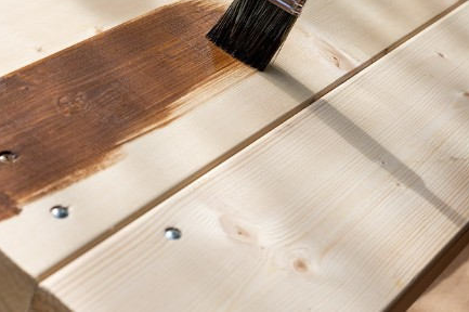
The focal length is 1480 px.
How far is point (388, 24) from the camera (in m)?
1.18
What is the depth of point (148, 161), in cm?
93.6
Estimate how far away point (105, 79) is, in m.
0.99
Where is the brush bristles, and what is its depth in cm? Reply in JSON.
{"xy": [252, 29], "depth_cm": 106.1}
